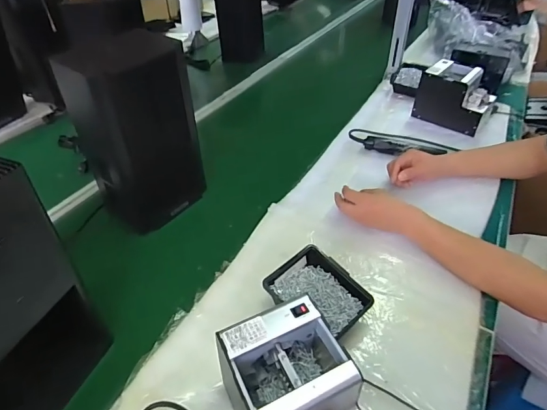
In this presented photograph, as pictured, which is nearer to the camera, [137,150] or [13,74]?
[137,150]

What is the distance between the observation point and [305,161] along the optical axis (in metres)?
1.109

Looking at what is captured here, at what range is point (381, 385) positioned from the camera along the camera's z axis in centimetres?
55.8

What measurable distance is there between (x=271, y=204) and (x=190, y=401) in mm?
415

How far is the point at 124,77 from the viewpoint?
1.932 feet

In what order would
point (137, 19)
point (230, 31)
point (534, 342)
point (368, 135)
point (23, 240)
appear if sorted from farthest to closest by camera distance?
point (230, 31) > point (137, 19) > point (368, 135) > point (534, 342) > point (23, 240)

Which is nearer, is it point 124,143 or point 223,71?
point 124,143

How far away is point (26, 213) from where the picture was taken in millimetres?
418

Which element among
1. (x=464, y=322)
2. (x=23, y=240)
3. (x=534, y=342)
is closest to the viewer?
(x=23, y=240)

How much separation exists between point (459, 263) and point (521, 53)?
3.717 feet

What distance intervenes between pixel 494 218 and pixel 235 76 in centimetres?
119.3

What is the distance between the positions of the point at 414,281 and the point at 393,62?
37.26 inches

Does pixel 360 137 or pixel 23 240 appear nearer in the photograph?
pixel 23 240

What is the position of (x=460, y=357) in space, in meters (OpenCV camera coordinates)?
(0.279, 0.226, 0.599)

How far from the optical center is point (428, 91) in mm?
1095

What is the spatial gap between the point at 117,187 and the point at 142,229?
113mm

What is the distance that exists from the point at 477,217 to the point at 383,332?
0.431 meters

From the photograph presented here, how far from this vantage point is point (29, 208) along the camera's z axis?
0.422 metres

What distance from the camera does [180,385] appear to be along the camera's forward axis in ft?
1.815

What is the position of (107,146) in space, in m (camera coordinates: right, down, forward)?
(-0.297, -0.106, 0.681)

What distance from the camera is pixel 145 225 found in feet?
2.660

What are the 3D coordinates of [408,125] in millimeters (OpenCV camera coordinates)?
(401, -238, 1143)

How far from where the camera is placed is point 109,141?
2.199ft
